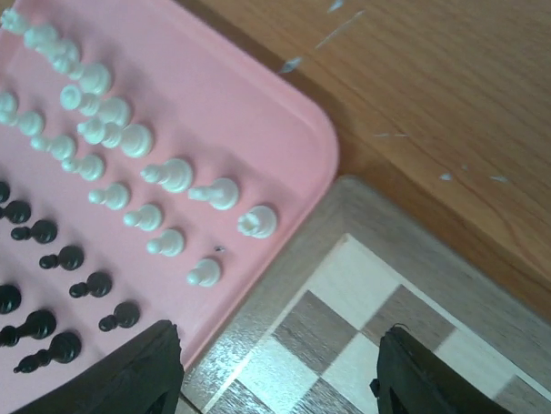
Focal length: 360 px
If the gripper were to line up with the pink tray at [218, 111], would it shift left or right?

left

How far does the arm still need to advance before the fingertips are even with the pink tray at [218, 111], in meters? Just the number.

0.135

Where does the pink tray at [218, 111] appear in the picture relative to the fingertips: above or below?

above

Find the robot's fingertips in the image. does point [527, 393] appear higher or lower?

lower

